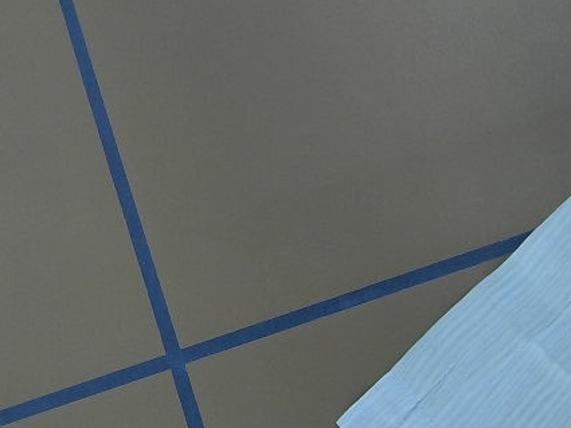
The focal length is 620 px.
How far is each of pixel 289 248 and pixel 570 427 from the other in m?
0.210

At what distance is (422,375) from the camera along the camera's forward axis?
40.8cm

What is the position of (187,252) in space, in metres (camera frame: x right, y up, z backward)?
(-0.068, -0.027, -0.426)

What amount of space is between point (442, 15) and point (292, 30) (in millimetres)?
111

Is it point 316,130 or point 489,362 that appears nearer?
point 489,362

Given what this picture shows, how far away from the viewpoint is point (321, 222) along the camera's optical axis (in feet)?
1.427

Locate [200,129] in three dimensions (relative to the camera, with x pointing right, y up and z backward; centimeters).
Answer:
(-6.1, 6.1, -45.1)

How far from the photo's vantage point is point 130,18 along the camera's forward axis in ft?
1.555

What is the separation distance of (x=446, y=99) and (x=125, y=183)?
0.237 metres

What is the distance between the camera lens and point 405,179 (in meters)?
0.445

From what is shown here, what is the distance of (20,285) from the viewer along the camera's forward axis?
0.417m

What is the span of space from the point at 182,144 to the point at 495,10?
251 mm

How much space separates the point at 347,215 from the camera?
43.7cm

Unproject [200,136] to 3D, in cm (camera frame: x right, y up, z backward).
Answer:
(-6.1, 5.6, -45.0)

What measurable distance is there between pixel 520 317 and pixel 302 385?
0.149 m

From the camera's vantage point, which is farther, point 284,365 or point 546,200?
point 546,200

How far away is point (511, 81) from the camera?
0.467m

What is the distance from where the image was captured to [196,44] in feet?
1.539

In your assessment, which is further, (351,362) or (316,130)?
(316,130)

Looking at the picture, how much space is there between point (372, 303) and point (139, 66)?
0.794 ft

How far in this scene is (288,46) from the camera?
47.1 centimetres
